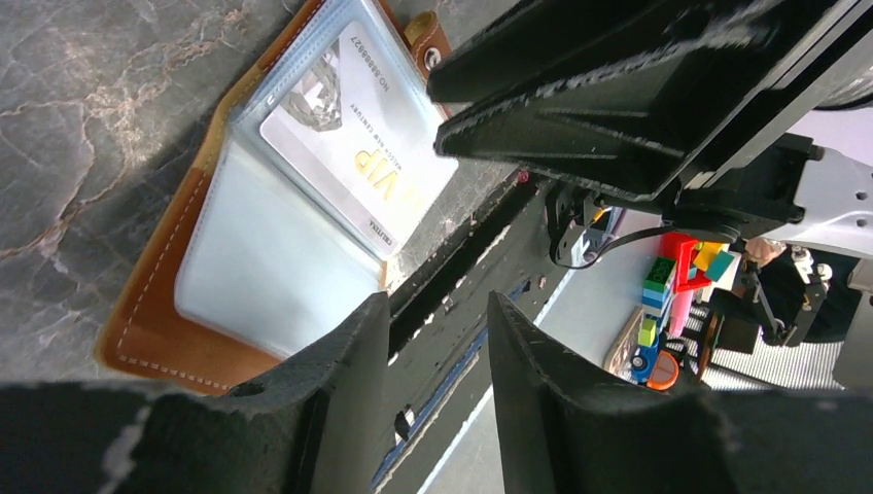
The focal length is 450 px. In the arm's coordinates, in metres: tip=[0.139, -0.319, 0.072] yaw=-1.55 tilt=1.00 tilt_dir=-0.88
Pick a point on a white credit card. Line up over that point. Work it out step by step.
White credit card: pixel (353, 122)
Spot straight below the gripper: (343, 269)
Gap right in the image ≈ 0.011 m
Gap up in the image ≈ 0.057 m
Image right, in the arm's axes = (cos(yaw), sin(yaw)) = (cos(-1.55), sin(-1.55)) = (0.021, -1.000)
Image up, in the arm's axes = (-sin(yaw), cos(yaw)) = (1.000, 0.021)
Move = gap right · image right + gap up · image up = 0.011 · (0.021, -1.000) + 0.057 · (1.000, 0.021) = (0.057, -0.010) m
Target = tip + move = (0.139, -0.319) + (0.057, -0.010) = (0.196, -0.329) m
Distance to move = √(0.057² + (-0.010)²) = 0.058 m
Lined up before the move (within 0.02 m)? 0.058 ≥ 0.02, so no
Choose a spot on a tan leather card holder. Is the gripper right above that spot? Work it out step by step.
Tan leather card holder: pixel (155, 345)
Spot straight below the gripper: (343, 269)
Gap right in the image ≈ -0.072 m
Gap up in the image ≈ 0.005 m (as if seen from straight overhead; perspective puts the point's pixel below the landing spot)
Image right, in the arm's axes = (cos(yaw), sin(yaw)) = (cos(-1.55), sin(-1.55)) = (0.021, -1.000)
Image up, in the arm's axes = (-sin(yaw), cos(yaw)) = (1.000, 0.021)
Move = gap right · image right + gap up · image up = -0.072 · (0.021, -1.000) + 0.005 · (1.000, 0.021) = (0.003, 0.072) m
Target = tip + move = (0.139, -0.319) + (0.003, 0.072) = (0.142, -0.247) m
Distance to move = √(0.003² + 0.072²) = 0.072 m
Lined up (within 0.02 m)? 0.072 ≥ 0.02, so no
